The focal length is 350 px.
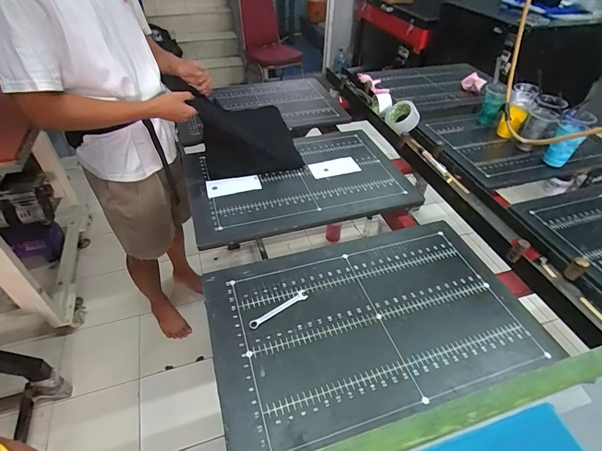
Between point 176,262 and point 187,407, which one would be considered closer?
point 187,407

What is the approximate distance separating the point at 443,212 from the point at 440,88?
97.7 centimetres

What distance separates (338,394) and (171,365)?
1.184 m

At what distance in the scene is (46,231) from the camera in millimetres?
1872

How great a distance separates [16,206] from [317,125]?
162.4 cm

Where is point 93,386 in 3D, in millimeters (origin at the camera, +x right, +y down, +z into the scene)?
(-875, 682, 1459)

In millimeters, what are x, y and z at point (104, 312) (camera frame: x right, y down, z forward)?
(-983, 435, 1727)

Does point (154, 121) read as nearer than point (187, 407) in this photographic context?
Yes

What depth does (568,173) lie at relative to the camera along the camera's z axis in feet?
3.514

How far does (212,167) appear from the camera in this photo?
3.579ft

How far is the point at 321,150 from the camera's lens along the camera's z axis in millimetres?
1136

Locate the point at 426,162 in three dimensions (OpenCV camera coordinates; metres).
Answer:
(0.372, -0.188, 1.028)

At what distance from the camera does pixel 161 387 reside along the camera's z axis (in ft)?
4.714

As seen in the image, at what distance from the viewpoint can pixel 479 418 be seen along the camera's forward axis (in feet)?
1.566

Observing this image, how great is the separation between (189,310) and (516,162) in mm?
1473

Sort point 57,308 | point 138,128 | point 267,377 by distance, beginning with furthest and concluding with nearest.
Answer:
point 57,308 → point 138,128 → point 267,377

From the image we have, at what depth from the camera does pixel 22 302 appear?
134.3cm

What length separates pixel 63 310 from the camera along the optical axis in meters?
1.523

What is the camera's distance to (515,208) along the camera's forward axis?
0.928 meters

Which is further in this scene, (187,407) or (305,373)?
(187,407)

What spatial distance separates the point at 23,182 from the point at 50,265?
0.476 metres

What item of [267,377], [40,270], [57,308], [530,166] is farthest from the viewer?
[40,270]

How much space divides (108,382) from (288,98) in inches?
56.25
